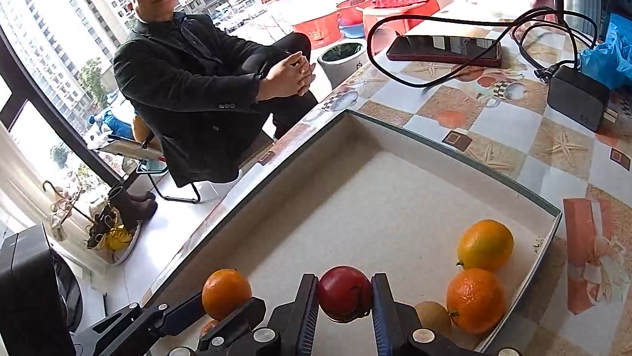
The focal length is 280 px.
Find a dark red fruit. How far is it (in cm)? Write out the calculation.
Position in the image: (344, 295)
Edge pixels: (344, 265), (344, 323)
Size in the image = 323 - 265 = 58 px
True size: about 2.4 cm
Depth = focal length * true size / size in the image = 280 * 2.4 / 58 = 11.6 cm
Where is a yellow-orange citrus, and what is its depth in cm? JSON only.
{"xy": [485, 245], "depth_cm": 14.8}
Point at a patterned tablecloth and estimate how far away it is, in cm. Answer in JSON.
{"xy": [570, 171], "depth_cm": 18.1}
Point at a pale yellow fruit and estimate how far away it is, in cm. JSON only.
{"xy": [433, 315], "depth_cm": 14.1}
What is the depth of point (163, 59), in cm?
57.3
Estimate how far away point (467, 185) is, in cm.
19.8
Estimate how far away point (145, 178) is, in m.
1.420
